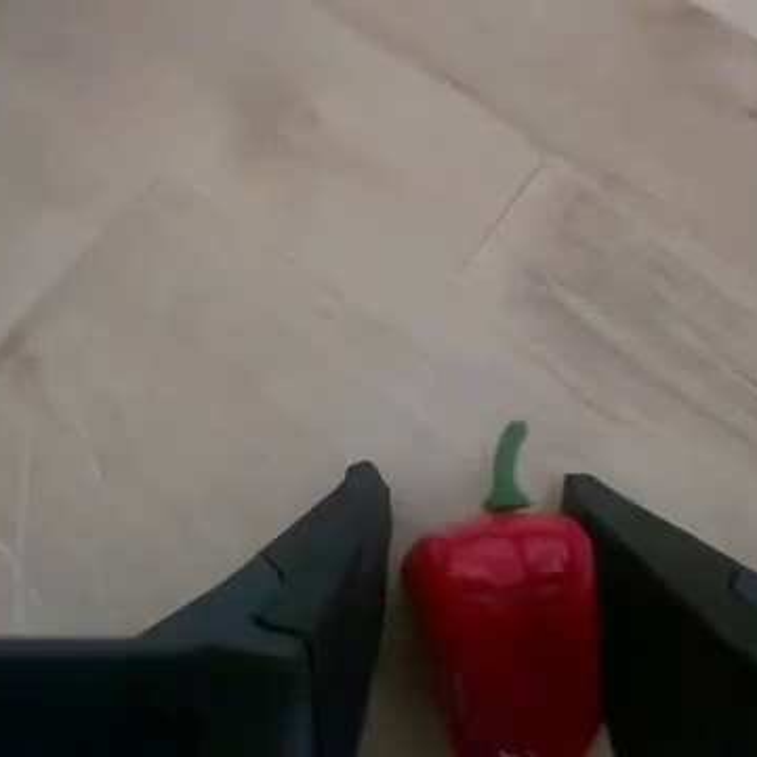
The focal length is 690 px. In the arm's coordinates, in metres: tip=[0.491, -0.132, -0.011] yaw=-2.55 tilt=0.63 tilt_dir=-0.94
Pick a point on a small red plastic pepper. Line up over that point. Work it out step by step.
Small red plastic pepper: at (501, 623)
Where the gripper would land: (480, 499)
Offset right in the picture ≈ 0.000 m
Offset up in the picture ≈ -0.017 m
Picture right, in the arm's axes = (cos(yaw), sin(yaw)) = (cos(-2.55), sin(-2.55)) = (-0.830, -0.558)
Picture up, in the arm's axes = (-sin(yaw), cos(yaw)) = (0.558, -0.830)
Move = offset right × picture right + offset up × picture up = 0.000 × (-0.830, -0.558) + (-0.017) × (0.558, -0.830) = (-0.009, 0.014) m
Goal = tip + move = (0.491, -0.132) + (-0.009, 0.014) = (0.482, -0.118) m
Length of the move = √((-0.009)² + 0.014²) = 0.017 m
Lined up to begin with (within 0.02 m)? 0.017 < 0.02, so yes
